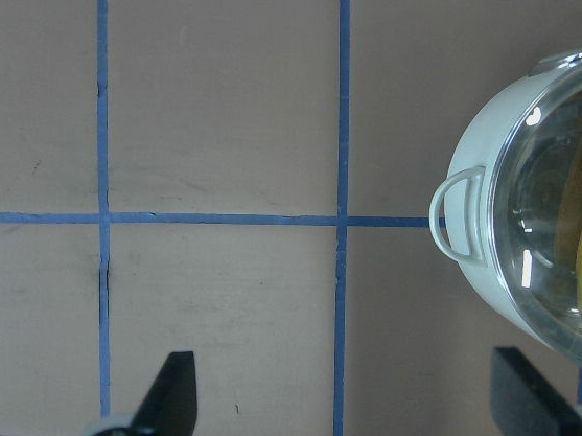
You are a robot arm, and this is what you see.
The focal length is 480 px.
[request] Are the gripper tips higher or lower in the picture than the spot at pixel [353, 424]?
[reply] higher
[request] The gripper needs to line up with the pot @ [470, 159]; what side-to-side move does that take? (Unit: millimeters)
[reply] right by 123 mm
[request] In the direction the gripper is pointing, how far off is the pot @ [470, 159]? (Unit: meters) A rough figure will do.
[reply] 0.23 m
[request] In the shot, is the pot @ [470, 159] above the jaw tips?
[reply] yes
